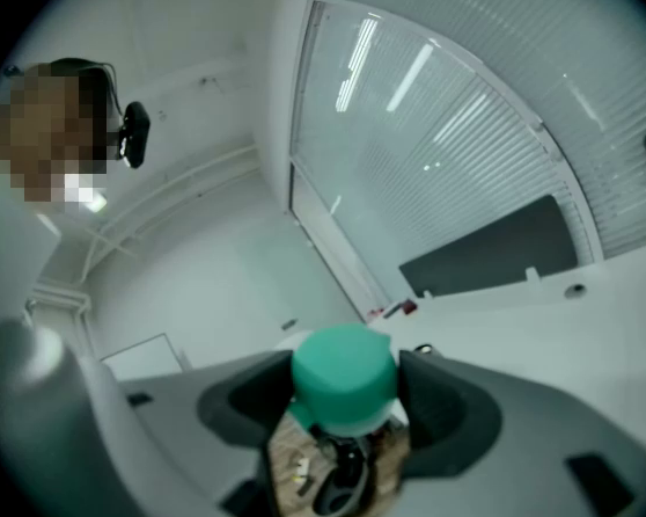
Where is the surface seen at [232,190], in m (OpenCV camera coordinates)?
(-1.540, -1.142, 2.719)

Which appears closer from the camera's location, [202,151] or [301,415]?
[301,415]

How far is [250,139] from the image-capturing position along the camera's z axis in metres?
2.408

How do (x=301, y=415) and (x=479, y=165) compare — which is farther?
(x=479, y=165)

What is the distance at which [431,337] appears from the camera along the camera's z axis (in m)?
0.551

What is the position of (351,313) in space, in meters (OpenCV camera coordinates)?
(0.374, 0.738, 2.231)

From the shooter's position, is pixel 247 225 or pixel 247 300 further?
pixel 247 225

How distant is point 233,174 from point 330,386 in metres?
3.316

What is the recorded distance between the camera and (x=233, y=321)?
218.2cm

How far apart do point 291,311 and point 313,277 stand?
1.701ft

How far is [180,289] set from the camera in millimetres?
2177

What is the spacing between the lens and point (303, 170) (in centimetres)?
150.1

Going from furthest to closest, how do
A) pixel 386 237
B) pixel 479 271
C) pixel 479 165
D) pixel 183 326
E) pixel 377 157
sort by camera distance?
pixel 183 326
pixel 386 237
pixel 377 157
pixel 479 271
pixel 479 165

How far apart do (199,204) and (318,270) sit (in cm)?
228.0

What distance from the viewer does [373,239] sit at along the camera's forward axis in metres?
1.141

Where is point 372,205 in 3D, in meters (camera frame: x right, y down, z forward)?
(0.290, -0.319, 0.995)

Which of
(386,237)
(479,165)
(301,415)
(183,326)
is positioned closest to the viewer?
(301,415)

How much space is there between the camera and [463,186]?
1.613 ft

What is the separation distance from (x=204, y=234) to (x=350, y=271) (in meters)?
2.353

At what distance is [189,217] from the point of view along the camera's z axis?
2488 millimetres

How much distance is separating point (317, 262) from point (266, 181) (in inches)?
65.43

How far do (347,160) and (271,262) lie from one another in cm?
165.7

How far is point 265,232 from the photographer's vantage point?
92.76 inches
